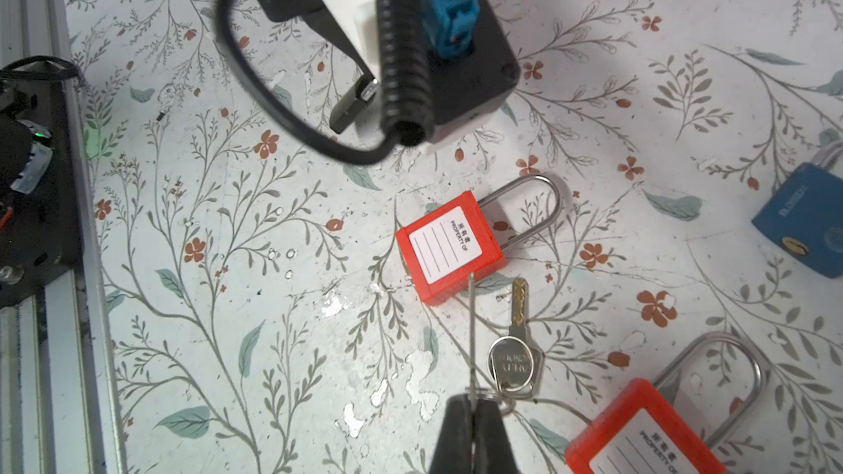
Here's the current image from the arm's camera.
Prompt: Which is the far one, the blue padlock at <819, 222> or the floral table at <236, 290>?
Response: floral table

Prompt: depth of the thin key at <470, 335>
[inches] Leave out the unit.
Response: 6.9

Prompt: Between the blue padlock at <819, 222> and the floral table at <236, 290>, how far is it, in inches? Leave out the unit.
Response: 11.9

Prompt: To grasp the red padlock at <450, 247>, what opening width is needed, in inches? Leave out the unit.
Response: 1.6

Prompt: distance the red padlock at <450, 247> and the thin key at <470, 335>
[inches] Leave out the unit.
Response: 1.6

